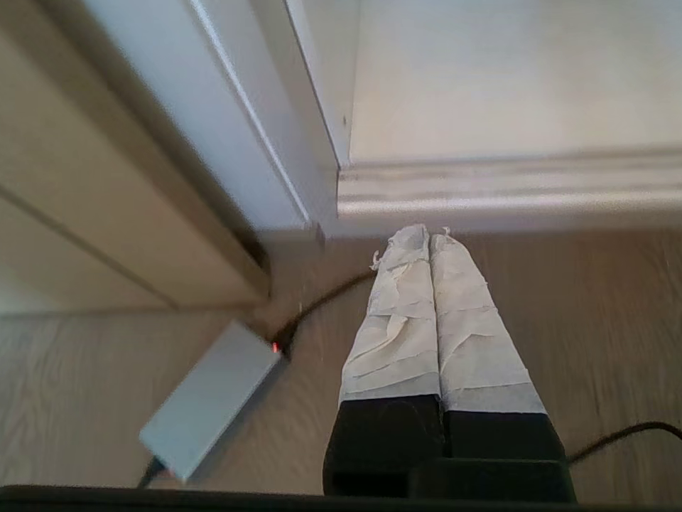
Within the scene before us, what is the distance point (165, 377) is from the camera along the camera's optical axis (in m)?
0.77

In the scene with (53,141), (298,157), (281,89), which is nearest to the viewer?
(53,141)

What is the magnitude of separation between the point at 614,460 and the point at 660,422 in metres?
0.09

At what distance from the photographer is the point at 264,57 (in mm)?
471

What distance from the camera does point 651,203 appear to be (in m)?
0.68

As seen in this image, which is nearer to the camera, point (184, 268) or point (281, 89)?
point (281, 89)

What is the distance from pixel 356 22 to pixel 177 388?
74.8 centimetres

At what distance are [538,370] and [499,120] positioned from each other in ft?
1.40

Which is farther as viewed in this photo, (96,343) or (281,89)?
(96,343)

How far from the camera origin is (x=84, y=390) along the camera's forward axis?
0.79 m

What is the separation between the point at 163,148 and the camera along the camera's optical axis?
0.58m

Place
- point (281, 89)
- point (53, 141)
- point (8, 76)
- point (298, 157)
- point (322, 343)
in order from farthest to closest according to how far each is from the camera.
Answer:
point (322, 343) → point (298, 157) → point (281, 89) → point (53, 141) → point (8, 76)

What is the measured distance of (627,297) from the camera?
0.69 m

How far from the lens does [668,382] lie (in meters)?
0.62

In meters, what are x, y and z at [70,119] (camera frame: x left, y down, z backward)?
(0.209, -0.106, -0.378)

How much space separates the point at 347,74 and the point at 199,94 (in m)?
0.39

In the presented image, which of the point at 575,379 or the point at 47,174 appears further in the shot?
the point at 575,379

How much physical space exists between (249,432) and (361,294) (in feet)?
0.89

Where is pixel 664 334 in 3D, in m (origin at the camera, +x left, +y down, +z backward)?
(-0.491, 0.119, -0.654)

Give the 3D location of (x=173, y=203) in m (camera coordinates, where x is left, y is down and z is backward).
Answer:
(0.172, -0.054, -0.497)

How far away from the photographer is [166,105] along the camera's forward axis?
0.52m

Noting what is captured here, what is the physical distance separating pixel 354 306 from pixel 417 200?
0.657ft

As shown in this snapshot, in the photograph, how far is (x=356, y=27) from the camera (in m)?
0.92
